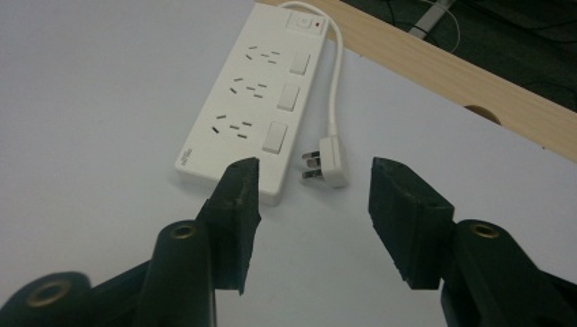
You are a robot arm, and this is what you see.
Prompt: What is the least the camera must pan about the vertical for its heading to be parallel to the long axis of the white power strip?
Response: 10 deg

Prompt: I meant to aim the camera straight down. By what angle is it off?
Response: 28 deg

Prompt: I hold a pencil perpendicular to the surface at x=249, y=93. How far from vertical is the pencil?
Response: 2 deg

